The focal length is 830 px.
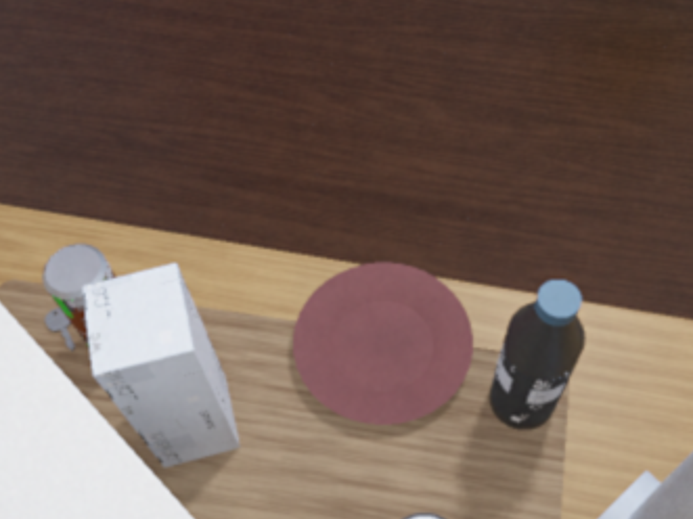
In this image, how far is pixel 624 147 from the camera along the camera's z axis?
6.610ft

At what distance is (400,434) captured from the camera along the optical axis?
725 mm

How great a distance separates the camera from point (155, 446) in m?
0.67

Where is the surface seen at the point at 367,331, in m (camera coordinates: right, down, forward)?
(0.020, 0.068, 0.775)

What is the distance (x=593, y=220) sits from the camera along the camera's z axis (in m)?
1.91

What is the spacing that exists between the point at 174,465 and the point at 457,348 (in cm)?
27.4

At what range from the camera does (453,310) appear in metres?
0.77

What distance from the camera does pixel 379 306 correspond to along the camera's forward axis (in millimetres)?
789

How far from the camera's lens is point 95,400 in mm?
755

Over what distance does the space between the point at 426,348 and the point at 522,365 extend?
0.15 m

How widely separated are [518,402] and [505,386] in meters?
0.02

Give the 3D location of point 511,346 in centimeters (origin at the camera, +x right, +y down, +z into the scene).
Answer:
(12.5, 6.6, 62.2)

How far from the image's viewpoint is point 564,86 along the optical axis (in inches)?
83.65
